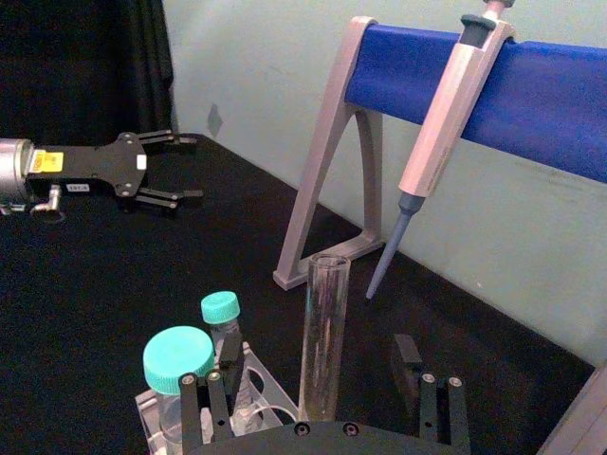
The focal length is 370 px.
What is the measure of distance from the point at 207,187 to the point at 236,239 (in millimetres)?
172

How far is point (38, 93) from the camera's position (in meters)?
0.791

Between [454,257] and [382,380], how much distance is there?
190 millimetres

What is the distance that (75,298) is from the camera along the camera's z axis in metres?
0.389

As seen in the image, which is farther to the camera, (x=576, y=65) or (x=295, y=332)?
(x=295, y=332)

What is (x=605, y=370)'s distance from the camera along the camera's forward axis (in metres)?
0.211

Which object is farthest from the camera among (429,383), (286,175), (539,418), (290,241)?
(286,175)

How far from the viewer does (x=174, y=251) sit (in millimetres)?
472

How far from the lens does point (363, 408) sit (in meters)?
0.303

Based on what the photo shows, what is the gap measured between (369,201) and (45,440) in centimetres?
38.6

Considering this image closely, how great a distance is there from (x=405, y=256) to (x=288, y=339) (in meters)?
0.212

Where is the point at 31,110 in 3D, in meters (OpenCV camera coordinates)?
(-0.581, -0.253, 0.796)

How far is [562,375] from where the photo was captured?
1.111ft

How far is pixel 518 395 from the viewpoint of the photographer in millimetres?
319

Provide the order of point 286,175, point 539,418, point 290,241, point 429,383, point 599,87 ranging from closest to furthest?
point 429,383 < point 599,87 < point 539,418 < point 290,241 < point 286,175

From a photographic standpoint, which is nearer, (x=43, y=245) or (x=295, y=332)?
(x=295, y=332)

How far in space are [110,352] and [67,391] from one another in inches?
1.71

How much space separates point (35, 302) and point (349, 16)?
0.483 m

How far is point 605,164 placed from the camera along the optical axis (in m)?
0.207

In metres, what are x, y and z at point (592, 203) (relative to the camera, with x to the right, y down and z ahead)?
(0.253, -0.021, 0.322)

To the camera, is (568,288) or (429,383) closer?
(429,383)

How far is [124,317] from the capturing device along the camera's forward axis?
1.216 ft

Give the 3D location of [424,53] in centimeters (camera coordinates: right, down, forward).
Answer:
(9.5, -13.4, 28.5)
